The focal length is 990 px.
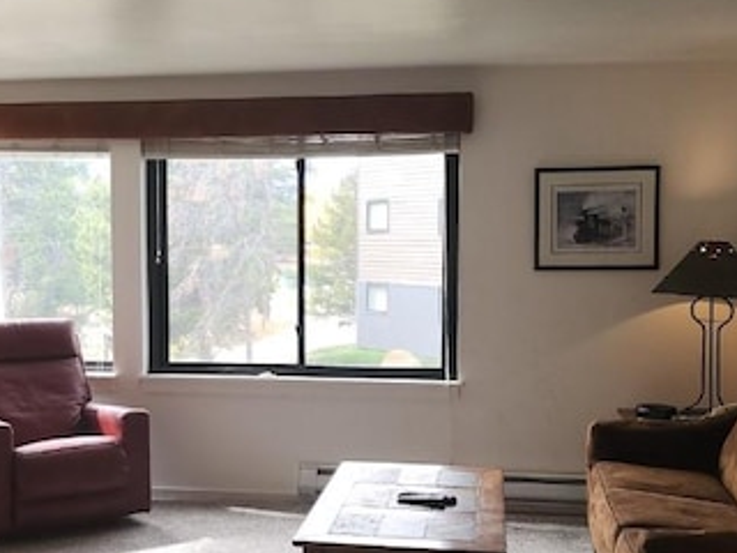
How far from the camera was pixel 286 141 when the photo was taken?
5.33 m

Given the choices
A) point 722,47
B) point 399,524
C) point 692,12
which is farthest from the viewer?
point 722,47

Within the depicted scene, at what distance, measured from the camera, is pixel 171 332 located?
219 inches

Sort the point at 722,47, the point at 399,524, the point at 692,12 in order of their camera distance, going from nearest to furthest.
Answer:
the point at 399,524 → the point at 692,12 → the point at 722,47

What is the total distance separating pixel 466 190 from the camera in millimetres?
5245

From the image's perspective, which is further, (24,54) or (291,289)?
(291,289)

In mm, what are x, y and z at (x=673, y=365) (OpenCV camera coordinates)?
(1542, 454, 5166)

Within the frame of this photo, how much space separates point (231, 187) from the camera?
5.49 m

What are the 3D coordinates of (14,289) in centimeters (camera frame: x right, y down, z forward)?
(-207, 7, 562)

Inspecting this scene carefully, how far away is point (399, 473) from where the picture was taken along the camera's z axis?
4001mm

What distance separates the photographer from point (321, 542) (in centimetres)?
309

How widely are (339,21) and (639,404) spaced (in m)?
2.52

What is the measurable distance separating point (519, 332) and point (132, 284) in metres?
2.13

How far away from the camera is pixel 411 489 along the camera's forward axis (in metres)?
3.74

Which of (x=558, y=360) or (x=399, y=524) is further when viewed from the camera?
(x=558, y=360)

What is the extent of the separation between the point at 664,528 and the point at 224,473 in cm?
273

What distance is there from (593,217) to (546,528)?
158 centimetres

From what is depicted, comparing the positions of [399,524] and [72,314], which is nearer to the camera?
[399,524]

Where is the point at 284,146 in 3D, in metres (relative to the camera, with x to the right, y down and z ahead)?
(-0.46, -0.70, 5.33)

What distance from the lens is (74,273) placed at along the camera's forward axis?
5.56 meters

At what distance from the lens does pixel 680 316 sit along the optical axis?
515cm

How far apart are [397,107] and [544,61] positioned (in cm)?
76

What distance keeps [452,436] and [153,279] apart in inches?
73.9
